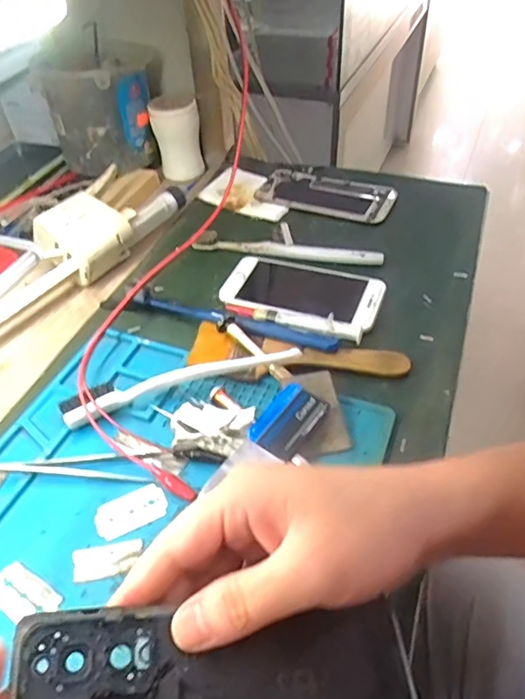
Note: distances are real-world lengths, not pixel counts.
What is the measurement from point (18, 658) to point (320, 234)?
0.437m

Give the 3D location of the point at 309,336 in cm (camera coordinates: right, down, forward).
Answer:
(3.6, -1.0, 41.5)

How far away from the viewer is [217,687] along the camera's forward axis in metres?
0.207

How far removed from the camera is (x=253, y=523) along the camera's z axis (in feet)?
0.720

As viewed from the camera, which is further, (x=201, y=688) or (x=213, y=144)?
(x=213, y=144)

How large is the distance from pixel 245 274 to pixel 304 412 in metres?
0.175

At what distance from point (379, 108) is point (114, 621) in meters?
2.370

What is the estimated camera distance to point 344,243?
0.519 metres

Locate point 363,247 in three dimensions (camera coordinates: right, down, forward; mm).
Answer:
(96, -98, 512)

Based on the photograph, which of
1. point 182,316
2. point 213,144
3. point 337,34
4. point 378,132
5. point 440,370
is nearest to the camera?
point 440,370

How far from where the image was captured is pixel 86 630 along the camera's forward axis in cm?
20.7

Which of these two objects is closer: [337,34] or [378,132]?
[337,34]

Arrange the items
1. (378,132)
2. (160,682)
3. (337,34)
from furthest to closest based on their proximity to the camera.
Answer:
(378,132), (337,34), (160,682)

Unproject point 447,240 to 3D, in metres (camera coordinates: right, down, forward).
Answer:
(0.186, -0.110, 0.538)

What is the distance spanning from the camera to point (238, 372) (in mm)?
396

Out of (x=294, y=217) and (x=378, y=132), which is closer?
(x=294, y=217)

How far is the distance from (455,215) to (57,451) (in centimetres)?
44.4

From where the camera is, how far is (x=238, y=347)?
413mm

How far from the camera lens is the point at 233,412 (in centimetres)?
36.9

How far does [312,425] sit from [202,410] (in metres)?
0.078

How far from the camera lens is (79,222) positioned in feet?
1.561

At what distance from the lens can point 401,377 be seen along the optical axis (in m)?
0.399

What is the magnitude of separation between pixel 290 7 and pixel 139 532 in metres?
1.091
